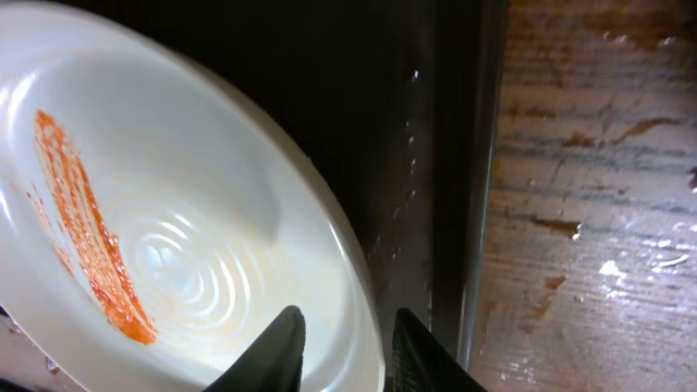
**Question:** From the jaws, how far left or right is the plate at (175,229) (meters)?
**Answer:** Left: 0.065m

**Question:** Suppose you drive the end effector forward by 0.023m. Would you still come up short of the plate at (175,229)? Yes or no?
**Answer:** Yes

